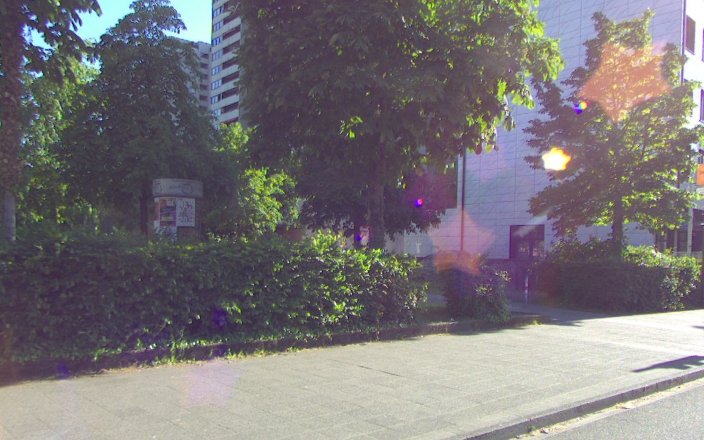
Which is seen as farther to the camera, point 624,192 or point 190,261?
point 624,192

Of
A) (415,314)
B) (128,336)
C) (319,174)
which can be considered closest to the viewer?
(128,336)

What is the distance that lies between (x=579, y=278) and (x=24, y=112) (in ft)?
53.8

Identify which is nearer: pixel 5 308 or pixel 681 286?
pixel 5 308

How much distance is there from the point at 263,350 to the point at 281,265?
4.24ft

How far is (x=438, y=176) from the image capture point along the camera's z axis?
80271 millimetres

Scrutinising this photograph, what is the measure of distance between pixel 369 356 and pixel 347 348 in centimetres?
76

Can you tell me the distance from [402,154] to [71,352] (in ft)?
25.6

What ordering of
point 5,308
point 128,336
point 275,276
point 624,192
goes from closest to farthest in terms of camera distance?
point 5,308 < point 128,336 < point 275,276 < point 624,192

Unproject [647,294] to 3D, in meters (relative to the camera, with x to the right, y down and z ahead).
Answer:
(9.16, 2.28, 19.85)

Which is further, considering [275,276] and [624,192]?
[624,192]

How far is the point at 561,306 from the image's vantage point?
17725mm

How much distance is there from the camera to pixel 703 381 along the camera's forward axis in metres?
8.23

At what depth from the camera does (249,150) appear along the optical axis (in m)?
14.7

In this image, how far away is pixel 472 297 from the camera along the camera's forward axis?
1296 centimetres

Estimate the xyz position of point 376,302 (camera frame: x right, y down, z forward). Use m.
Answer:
(0.40, 1.38, 10.45)

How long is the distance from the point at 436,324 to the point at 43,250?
7047 mm

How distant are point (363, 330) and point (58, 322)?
4.90 meters

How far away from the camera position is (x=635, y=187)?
2288 cm

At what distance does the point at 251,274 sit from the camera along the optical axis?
28.5 feet

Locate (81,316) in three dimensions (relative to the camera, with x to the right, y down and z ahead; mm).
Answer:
(-3296, 1115, 7010)

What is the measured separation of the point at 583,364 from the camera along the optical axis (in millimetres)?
8443

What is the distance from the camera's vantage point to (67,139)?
1959 cm
